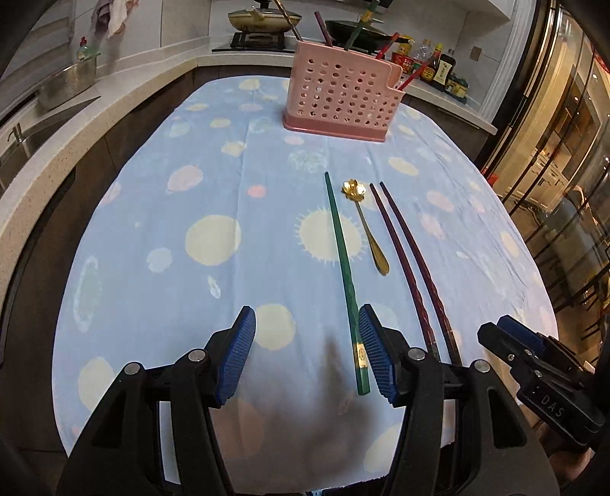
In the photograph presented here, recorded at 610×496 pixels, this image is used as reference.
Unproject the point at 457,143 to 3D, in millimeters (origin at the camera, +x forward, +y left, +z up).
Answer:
(862, -721, 493)

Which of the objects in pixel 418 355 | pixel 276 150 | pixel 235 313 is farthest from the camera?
pixel 276 150

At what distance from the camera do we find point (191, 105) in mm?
357

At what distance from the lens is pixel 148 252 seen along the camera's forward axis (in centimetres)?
17.3

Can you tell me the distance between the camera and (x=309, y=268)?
195 millimetres

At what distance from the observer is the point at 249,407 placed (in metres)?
0.123

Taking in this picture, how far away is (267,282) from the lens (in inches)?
7.11

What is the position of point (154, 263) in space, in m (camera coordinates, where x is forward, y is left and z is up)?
(0.169, 0.127, -0.013)

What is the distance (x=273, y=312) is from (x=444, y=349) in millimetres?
153

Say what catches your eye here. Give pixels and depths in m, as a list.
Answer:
- pink perforated utensil holder [342, 98]: 0.299 m
- green chopstick [344, 268]: 0.201 m
- blue spotted tablecloth [191, 199]: 0.217 m
- gold flower-bowl spoon [366, 226]: 0.238 m

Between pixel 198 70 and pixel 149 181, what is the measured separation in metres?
0.653

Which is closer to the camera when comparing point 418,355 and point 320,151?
point 418,355

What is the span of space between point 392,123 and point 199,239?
48.0cm

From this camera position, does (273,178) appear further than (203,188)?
Yes

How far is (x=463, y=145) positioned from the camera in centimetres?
86.8

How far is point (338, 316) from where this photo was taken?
0.571ft

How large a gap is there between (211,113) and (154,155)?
148 millimetres

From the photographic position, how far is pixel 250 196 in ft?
0.763
